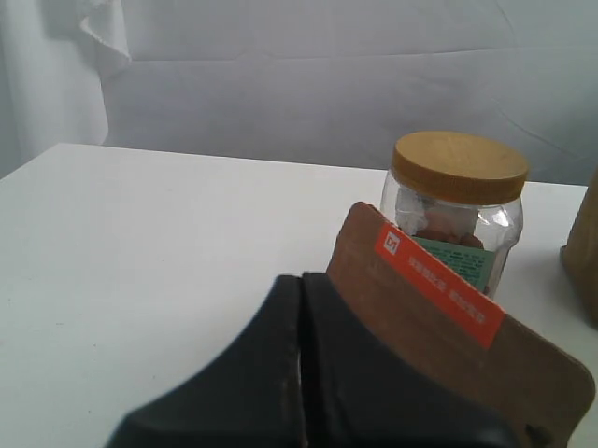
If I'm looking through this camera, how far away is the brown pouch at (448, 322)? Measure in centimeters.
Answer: Around 24.1 cm.
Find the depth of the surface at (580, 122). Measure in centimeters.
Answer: Around 76.6 cm.
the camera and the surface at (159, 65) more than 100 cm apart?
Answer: No.
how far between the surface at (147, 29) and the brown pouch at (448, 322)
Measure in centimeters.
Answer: Around 69.0 cm.
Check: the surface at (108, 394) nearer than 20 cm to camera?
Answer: No.
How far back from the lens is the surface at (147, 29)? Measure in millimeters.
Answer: Around 746 mm.
